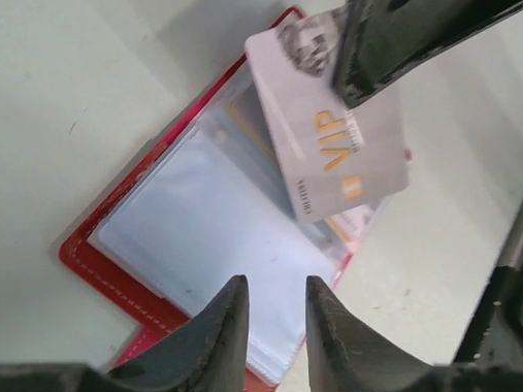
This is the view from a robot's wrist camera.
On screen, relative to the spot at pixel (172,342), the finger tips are higher.
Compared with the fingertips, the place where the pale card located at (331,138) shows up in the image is higher.
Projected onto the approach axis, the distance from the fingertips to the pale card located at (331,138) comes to 0.06 m.
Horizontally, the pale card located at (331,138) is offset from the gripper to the right.
